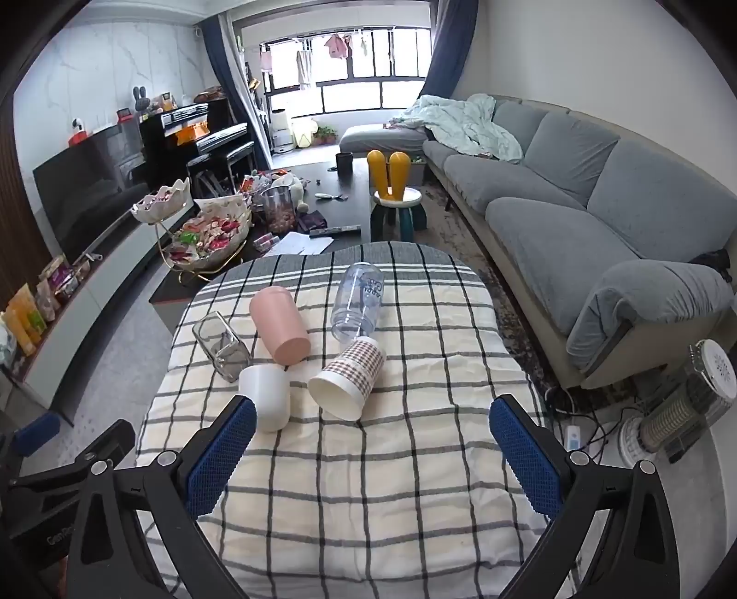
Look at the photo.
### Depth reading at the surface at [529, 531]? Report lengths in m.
roughly 0.213 metres

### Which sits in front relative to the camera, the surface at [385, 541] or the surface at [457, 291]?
the surface at [385, 541]

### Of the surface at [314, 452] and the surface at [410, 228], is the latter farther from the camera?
yes

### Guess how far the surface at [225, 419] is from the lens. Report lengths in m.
roughly 0.082 metres

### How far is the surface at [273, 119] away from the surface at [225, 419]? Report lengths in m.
roughly 4.984 metres

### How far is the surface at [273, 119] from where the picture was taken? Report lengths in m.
roughly 3.556 metres

